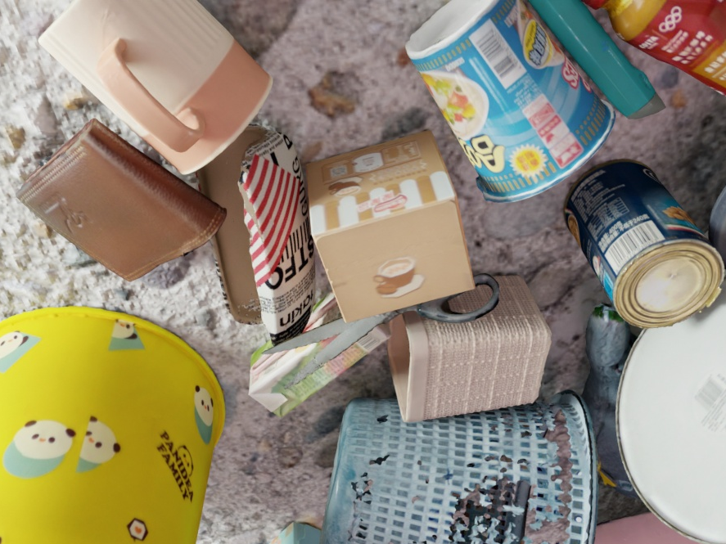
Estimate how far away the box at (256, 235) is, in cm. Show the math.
Endpoints: (247, 127), (292, 337)
Real size ≈ 15.3 cm
Apparent size = √((292 - 247)² + (337 - 127)²) = 215 px
Focal length ≈ 750 px
Distance from the camera = focal length · real size / apparent size = 750 · 15.3 / 215 = 53.4 cm
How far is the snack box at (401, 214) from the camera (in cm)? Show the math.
Endpoints: (365, 147), (409, 306)
Real size ≈ 11.3 cm
Apparent size = √((409 - 365)² + (306 - 147)²) = 165 px
Distance from the camera = focal length · real size / apparent size = 750 · 11.3 / 165 = 51.4 cm
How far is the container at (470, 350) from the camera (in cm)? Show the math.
Endpoints: (389, 365), (550, 331)
Real size ≈ 13.1 cm
Apparent size = √((550 - 389)² + (365 - 331)²) = 165 px
Distance from the camera = focal length · real size / apparent size = 750 · 13.1 / 165 = 59.5 cm
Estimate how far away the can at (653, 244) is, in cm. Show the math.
Endpoints: (597, 165), (686, 319)
Real size ≈ 12.6 cm
Apparent size = √((686 - 597)² + (319 - 165)²) = 178 px
Distance from the camera = focal length · real size / apparent size = 750 · 12.6 / 178 = 53.1 cm
